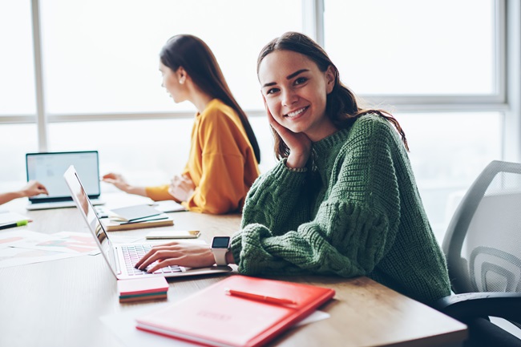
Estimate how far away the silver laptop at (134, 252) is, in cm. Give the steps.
Edges: (69, 165), (232, 270)
Real span ≈ 42.6 cm
Span in pixels = √((232 − 69)² + (270 − 165)²) = 194 px
Focal length ≈ 510 px
Depth = focal length × real span ÷ span in pixels = 510 × 42.6 ÷ 194 = 112.0 cm
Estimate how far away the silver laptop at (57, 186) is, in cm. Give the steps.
Edges: (26, 180), (100, 180)
Real span ≈ 32.3 cm
Span in pixels = 100 − 26 = 74 px
Depth = focal length × real span ÷ span in pixels = 510 × 32.3 ÷ 74 = 222.6 cm
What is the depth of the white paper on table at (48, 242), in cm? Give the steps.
Edges: (9, 244), (98, 252)
Real span ≈ 25.5 cm
Span in pixels = √((98 − 9)² + (252 − 244)²) = 89 px
Depth = focal length × real span ÷ span in pixels = 510 × 25.5 ÷ 89 = 146.1 cm
